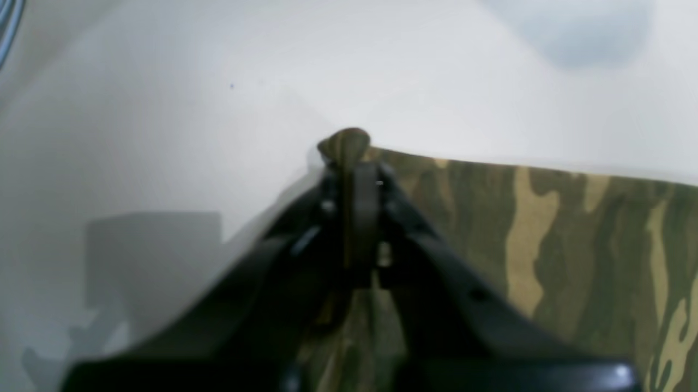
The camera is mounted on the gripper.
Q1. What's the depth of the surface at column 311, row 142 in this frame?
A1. It's roughly 12.4cm from the lens.

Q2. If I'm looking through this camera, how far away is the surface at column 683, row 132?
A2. Depth: 15.6cm.

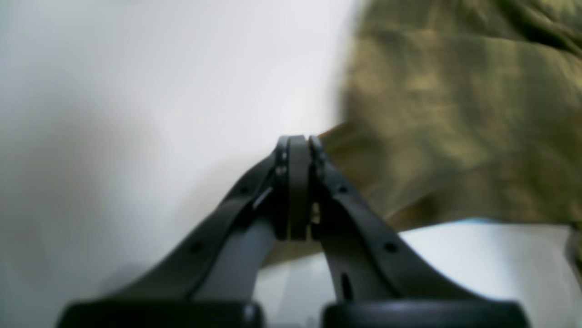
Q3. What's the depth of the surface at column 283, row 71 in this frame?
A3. It's roughly 18.7cm from the lens.

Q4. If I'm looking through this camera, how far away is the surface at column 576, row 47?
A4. Depth: 21.6cm.

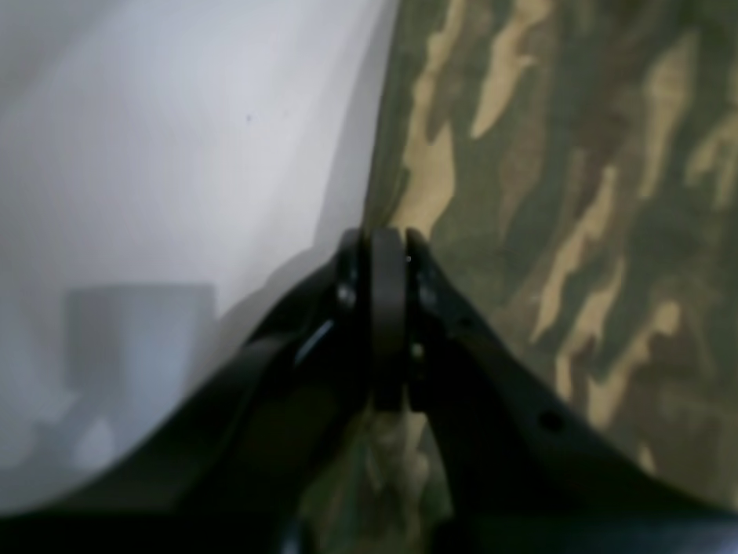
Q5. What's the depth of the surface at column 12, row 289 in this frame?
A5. It's roughly 13.7cm from the lens.

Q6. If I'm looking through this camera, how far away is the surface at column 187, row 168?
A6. Depth: 13.5cm.

